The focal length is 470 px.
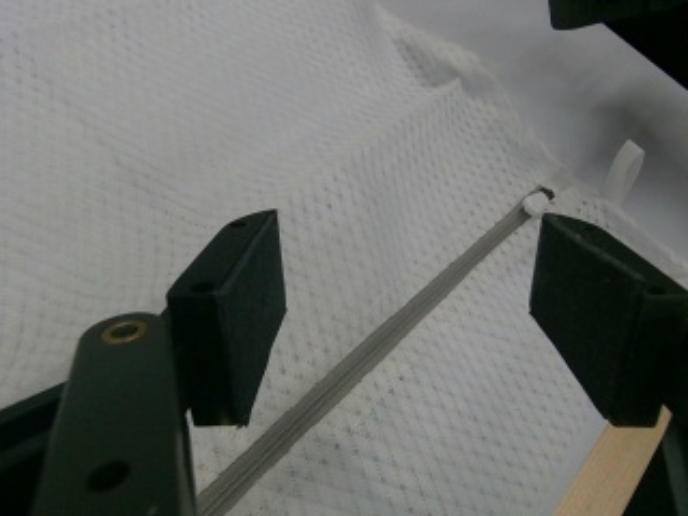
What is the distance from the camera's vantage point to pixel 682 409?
71 millimetres

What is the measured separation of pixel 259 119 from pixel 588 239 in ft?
0.609

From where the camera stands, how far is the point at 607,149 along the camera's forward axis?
0.932 ft

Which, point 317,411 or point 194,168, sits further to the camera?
point 194,168

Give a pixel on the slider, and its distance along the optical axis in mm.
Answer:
(538, 201), 235 mm

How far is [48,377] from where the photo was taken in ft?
0.539

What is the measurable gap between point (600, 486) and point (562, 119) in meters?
0.215

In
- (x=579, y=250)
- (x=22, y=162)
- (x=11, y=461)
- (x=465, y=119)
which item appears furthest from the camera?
(x=465, y=119)

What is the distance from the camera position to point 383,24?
0.299 meters

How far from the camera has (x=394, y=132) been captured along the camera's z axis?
0.806 feet

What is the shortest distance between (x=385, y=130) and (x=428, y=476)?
0.546 ft

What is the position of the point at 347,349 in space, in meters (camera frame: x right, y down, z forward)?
(0.002, 0.037, 0.189)

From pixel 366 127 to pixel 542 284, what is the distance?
0.532 feet

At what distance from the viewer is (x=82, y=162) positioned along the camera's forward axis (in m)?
0.206

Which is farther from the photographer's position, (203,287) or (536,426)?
(536,426)

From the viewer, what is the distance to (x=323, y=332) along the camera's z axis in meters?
0.190

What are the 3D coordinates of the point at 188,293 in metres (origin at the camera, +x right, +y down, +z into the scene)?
(-0.025, 0.006, 0.077)

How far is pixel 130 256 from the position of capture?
0.190 meters
